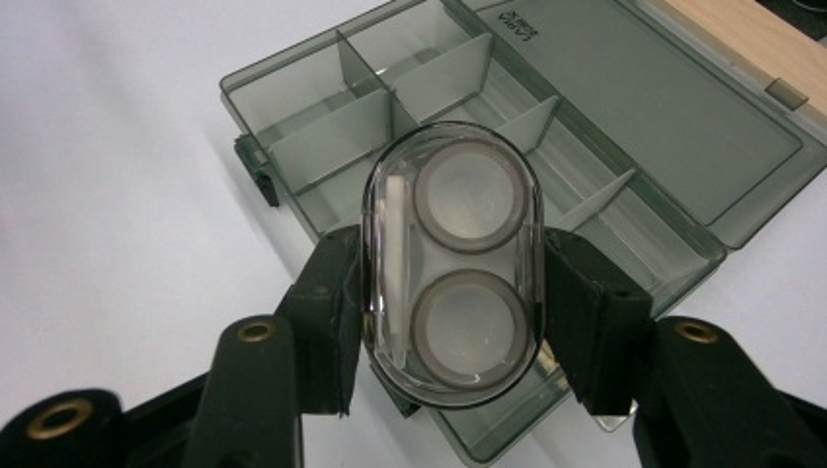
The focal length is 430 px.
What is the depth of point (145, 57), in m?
0.255
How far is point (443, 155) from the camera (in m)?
0.080
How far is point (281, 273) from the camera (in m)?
0.200
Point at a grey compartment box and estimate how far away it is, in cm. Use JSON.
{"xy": [668, 151], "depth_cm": 22.5}
